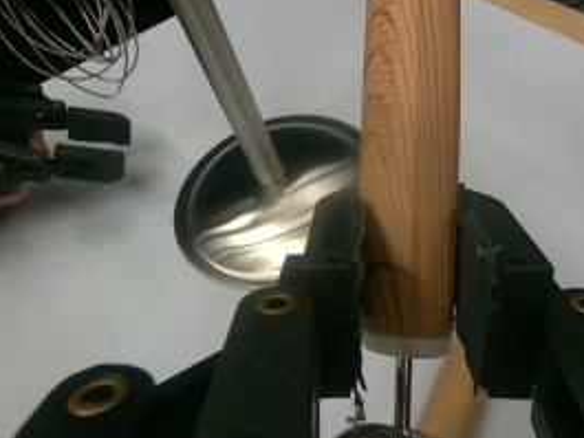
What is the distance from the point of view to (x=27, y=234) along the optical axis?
37.2cm

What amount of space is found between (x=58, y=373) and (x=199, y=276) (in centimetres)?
9.3

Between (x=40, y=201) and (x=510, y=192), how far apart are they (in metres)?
0.341

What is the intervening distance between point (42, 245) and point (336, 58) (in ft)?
0.873

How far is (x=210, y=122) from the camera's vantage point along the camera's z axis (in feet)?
1.302

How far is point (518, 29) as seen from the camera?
36.9cm

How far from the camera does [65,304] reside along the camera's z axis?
0.325m

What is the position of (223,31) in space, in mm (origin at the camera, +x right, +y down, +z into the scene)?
(-32, -91, 236)

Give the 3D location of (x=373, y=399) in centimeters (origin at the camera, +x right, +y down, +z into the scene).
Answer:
(4.1, 9.0, 23.7)

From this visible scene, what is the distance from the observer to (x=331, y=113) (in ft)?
1.204

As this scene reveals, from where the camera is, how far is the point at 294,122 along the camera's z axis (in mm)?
366

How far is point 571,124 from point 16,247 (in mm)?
397

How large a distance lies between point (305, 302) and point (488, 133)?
286 mm

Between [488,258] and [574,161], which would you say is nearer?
[488,258]

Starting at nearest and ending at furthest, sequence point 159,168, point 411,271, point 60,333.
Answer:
1. point 411,271
2. point 60,333
3. point 159,168

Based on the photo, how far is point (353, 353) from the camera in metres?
0.077

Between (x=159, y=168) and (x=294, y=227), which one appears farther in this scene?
(x=159, y=168)

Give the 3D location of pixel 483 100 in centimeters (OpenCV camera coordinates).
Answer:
(14.1, -8.8, 33.4)

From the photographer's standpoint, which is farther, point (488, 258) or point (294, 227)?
point (294, 227)

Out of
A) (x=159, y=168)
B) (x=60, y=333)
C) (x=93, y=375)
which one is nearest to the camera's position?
(x=93, y=375)

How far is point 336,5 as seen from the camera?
1.494ft

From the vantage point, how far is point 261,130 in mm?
283

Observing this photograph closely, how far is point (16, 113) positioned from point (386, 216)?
0.322 metres
